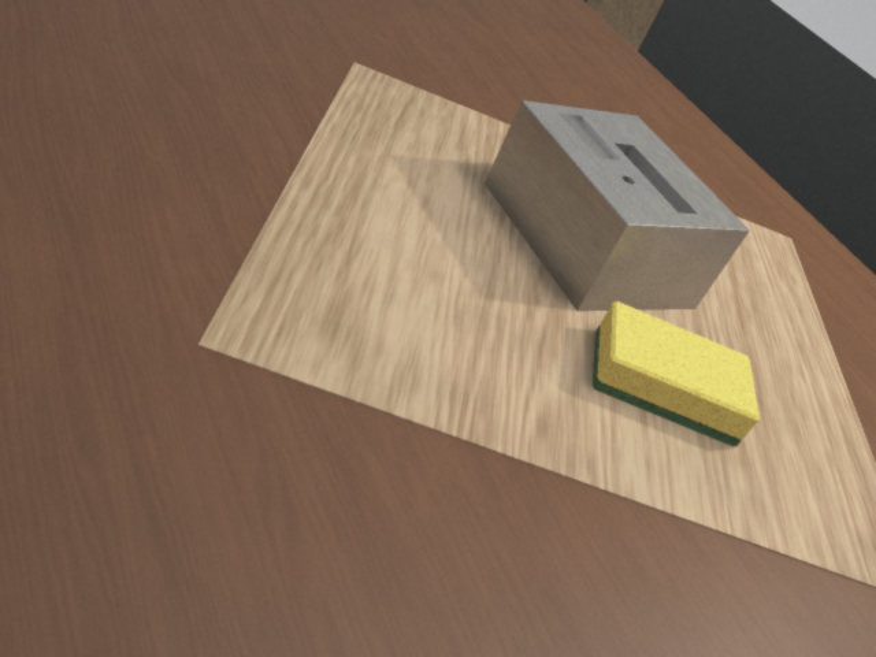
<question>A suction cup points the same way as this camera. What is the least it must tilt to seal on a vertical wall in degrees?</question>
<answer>36°</answer>
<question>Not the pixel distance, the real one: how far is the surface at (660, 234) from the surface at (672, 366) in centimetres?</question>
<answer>9 cm</answer>
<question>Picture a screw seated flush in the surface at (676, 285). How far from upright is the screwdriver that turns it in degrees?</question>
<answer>90°</answer>
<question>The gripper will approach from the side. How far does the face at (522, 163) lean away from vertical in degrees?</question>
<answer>0°</answer>
